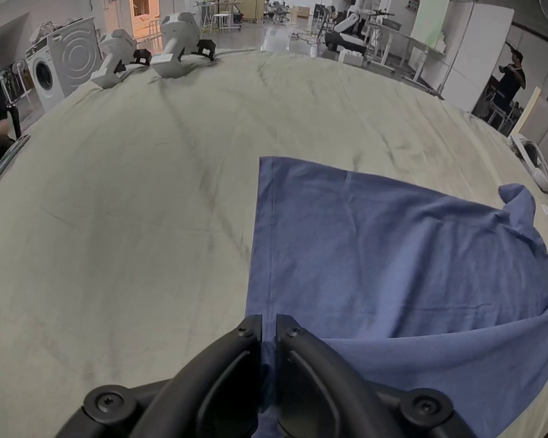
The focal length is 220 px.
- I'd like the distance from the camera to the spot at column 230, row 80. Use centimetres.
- 43.5 cm.
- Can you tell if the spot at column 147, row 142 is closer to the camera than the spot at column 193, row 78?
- Yep.
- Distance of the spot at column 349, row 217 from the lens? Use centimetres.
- 21.0 cm.
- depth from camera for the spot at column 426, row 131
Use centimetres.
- 40.4 cm.
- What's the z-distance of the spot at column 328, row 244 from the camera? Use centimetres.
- 19.2 cm.
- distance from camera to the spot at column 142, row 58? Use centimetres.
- 51.6 cm.
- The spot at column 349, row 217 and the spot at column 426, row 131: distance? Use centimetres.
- 39.6 cm.
